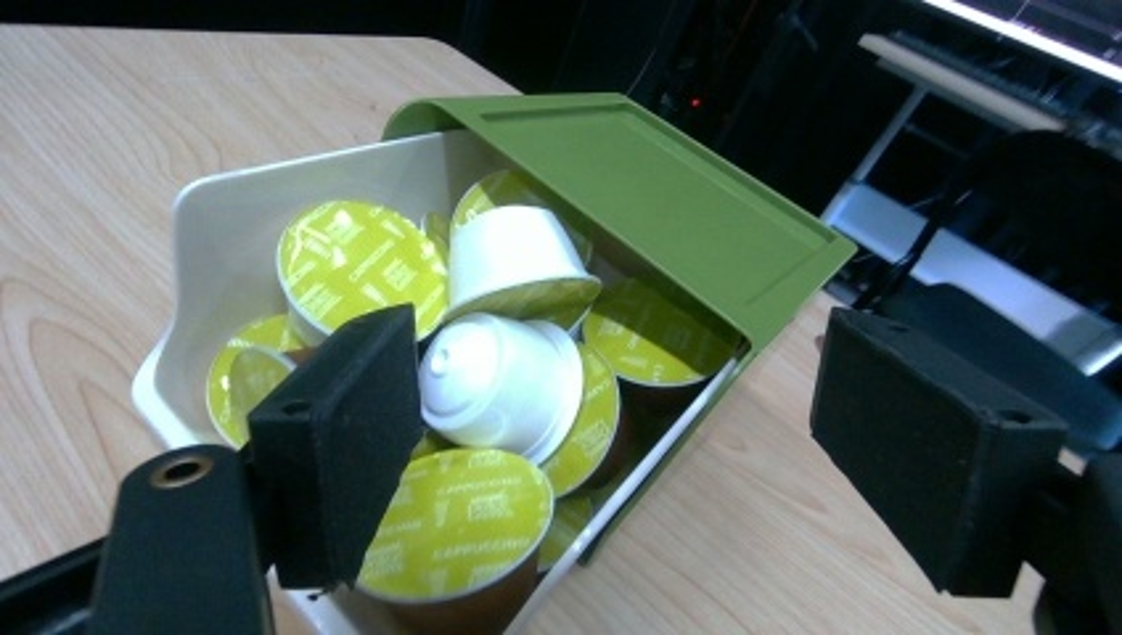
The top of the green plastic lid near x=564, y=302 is 4.4 inches above the tabletop.
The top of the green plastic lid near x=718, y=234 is 5.1 inches above the tabletop.
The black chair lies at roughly 31.5 inches from the camera.
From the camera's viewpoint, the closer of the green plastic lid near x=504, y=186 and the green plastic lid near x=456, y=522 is the green plastic lid near x=456, y=522.
